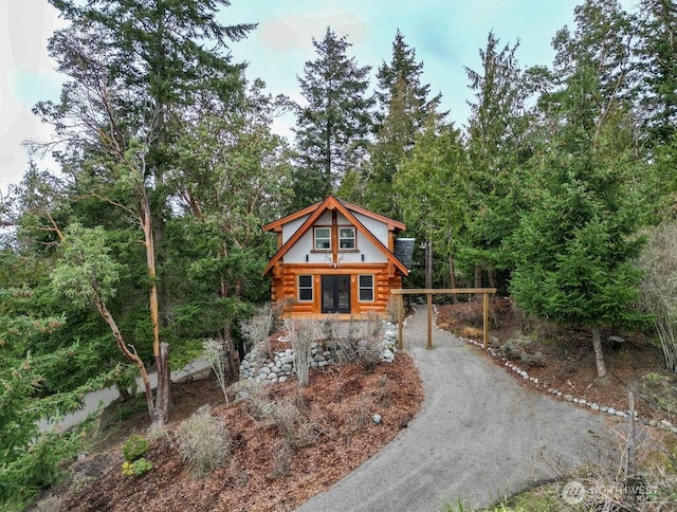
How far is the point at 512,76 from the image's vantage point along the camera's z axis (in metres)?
14.1

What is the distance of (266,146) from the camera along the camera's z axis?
14578 mm

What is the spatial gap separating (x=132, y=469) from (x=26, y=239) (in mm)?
9805

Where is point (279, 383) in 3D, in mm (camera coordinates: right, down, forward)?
(-1831, 3976, 10516)

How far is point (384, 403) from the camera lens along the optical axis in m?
8.20

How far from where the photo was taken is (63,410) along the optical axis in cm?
856

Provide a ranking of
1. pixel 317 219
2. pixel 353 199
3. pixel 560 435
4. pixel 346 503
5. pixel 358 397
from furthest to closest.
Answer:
pixel 353 199
pixel 317 219
pixel 358 397
pixel 560 435
pixel 346 503

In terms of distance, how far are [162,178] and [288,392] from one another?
949 centimetres

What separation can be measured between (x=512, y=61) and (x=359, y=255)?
1041 cm

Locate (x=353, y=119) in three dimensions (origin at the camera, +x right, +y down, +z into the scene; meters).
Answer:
(1.21, -10.80, 26.58)

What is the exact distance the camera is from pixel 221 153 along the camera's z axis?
13914 mm

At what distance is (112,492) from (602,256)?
12.7m

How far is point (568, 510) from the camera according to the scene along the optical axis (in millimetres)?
3270

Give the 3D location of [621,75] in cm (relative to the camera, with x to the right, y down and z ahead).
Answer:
(1608, -1025, 1916)

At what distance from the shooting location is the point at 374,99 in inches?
1067

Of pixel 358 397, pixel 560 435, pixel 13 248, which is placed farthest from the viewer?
pixel 13 248

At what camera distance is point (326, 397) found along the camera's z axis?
881 cm

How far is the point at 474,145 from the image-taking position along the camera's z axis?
14953mm

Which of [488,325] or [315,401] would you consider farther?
[488,325]

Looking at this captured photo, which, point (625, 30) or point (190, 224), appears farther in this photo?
point (625, 30)

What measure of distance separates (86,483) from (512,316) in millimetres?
15333

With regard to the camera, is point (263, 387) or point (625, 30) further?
point (625, 30)

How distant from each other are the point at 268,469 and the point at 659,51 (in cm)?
2649
